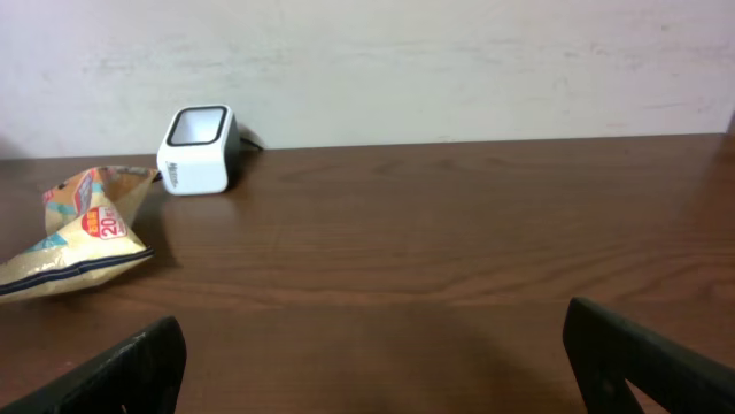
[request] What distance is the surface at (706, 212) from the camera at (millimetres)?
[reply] 405 millimetres
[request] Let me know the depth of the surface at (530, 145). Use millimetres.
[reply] 579 millimetres
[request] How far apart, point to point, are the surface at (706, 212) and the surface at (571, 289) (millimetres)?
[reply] 226 millimetres
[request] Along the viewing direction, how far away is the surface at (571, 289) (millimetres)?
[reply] 318 millimetres
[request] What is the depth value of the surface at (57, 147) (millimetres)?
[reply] 630 millimetres
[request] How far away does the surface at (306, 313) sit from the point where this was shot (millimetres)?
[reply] 313 millimetres
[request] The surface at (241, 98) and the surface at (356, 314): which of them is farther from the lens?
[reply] the surface at (241, 98)
